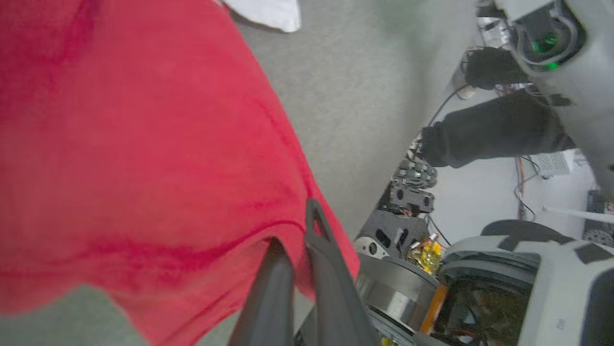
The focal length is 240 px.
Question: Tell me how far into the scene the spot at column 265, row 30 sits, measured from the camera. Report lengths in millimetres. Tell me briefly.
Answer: From the lens, the spot at column 265, row 30 is about 153 millimeters away.

